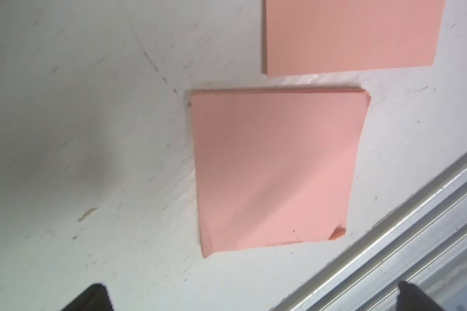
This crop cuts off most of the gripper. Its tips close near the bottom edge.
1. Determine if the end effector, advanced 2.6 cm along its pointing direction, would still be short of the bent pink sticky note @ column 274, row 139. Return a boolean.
True
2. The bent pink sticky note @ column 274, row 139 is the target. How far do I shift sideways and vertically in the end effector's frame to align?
Right by 0.7 cm, up by 2.8 cm
